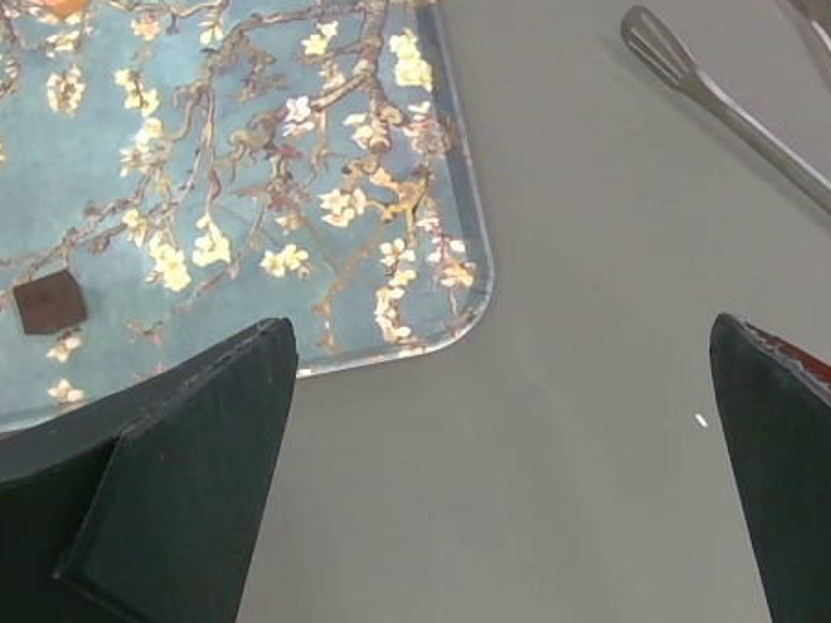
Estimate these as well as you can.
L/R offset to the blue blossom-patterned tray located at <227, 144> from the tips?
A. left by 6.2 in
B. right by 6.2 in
A
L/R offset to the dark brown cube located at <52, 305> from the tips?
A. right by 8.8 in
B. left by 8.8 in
B
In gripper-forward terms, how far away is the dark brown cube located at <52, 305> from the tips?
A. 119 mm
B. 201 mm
A
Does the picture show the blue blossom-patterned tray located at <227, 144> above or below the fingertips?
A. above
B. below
A
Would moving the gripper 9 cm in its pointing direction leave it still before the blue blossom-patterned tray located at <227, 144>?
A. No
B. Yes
B
